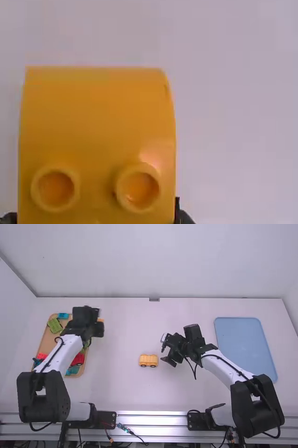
Of the two, the point at 149,57 and the smaller yellow block at pixel 96,211, the one nearest the camera is the smaller yellow block at pixel 96,211.
From the lens, the point at 83,173 is about 0.080 metres away.
Measured point to point, the point at 83,173 and the smaller yellow block at pixel 96,211 are 0.008 metres apart.
The nearer to the camera, of the point at 236,123 and the point at 146,176, is the point at 146,176.
As far as I can tell, the point at 105,169 is 0.081 metres from the camera.
